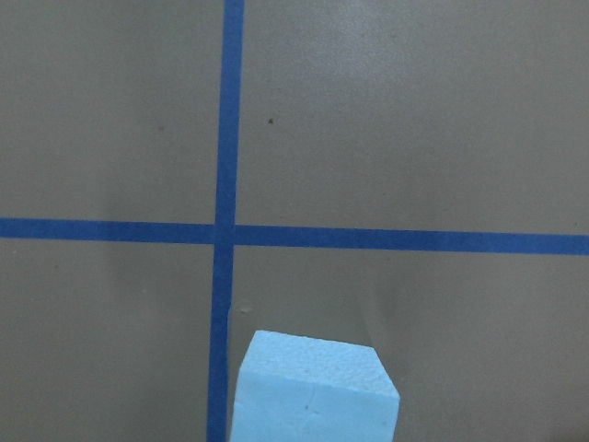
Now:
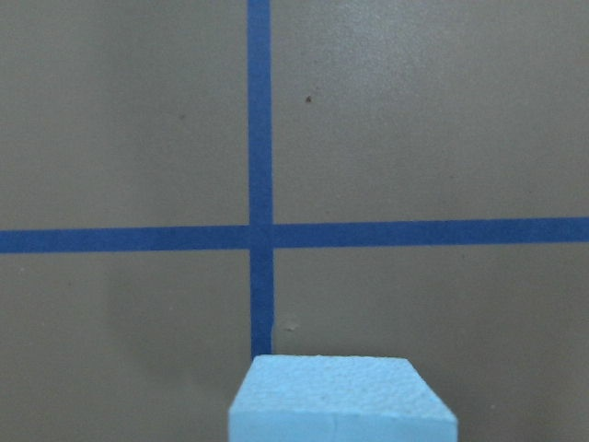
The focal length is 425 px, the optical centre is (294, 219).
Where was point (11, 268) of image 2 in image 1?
[4, 250]
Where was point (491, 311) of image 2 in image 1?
[408, 304]
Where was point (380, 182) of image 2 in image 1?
[326, 195]
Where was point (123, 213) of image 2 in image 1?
[106, 207]
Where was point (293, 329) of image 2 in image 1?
[247, 312]
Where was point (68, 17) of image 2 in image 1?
[62, 31]
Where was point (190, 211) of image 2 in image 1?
[164, 209]
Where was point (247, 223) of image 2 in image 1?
[212, 222]
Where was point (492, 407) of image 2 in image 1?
[403, 380]
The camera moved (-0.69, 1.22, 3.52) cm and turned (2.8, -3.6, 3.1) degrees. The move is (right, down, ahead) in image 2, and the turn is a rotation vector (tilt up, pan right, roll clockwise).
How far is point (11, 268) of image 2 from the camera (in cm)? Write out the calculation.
Same point in image 1: (4, 250)
Lens distortion: small
Corrected for the turn = (4, 250) rotated by (-2.8, 3.6, -3.1) degrees = (43, 284)
Shift in x = 43 - 11 = 32 px
Pixels from centre = 43 - 294 = -251 px
Depth = (focal length · move right - pixels from centre · move ahead) / shift = (425 · (-0.69) - (-251) · 3.52) / 32 = (-293.25 - (-883.52)) / 32 = 590.27 / 32 = 18.4 cm
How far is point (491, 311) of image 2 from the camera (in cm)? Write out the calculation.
Same point in image 1: (408, 304)
Lens distortion: small
Corrected for the turn = (408, 304) rotated by (-2.8, 3.6, -3.1) degrees = (444, 320)
Shift in x = 444 - 491 = -47 px
Pixels from centre = 444 - 294 = 150 px
Depth = (focal length · move right - pixels from centre · move ahead) / shift = (425 · (-0.69) - 150 · 3.52) / (-47) = (-293.25 - 528) / (-47) = -821.25 / (-47) = 17.5 cm
